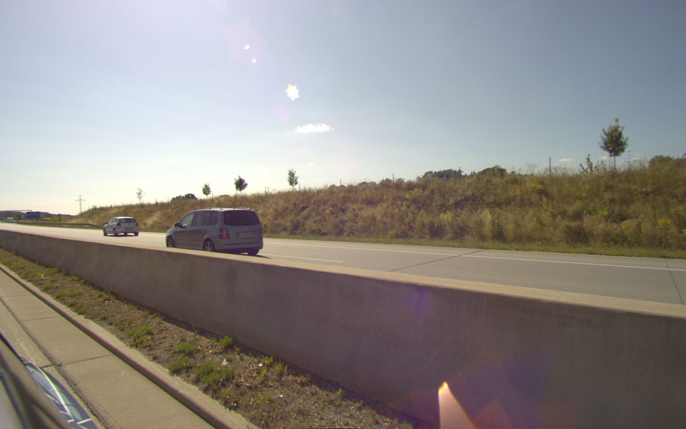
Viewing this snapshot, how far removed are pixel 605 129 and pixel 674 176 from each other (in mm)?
7577

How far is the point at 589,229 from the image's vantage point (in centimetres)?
1522

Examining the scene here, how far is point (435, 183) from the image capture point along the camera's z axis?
23.8m

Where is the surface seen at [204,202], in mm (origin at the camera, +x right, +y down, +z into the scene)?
(-16610, -1292, 44364)

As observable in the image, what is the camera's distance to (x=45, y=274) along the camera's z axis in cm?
911

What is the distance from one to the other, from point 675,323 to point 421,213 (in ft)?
64.9

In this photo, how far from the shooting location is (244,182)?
163 feet

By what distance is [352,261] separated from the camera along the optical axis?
10.4 m

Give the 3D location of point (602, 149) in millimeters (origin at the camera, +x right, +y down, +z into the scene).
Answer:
(17023, -3991, 22873)

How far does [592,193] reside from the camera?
17.0 metres

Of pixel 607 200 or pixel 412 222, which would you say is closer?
pixel 607 200

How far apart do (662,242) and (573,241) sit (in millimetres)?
2799

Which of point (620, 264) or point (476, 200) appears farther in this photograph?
point (476, 200)

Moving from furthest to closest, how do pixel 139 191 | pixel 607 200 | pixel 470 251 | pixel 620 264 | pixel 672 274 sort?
pixel 139 191 > pixel 607 200 > pixel 470 251 > pixel 620 264 > pixel 672 274

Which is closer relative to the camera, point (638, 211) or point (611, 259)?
point (611, 259)

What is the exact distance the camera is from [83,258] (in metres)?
8.57

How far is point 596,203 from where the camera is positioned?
16350 millimetres

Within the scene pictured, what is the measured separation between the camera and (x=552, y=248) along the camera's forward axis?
43.0ft

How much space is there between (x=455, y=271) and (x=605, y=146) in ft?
68.1

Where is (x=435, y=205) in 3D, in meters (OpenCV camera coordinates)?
(5.95, -0.47, 21.75)

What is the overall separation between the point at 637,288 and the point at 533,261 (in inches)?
150

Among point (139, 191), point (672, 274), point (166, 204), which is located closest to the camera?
point (672, 274)

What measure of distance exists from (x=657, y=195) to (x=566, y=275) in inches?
481
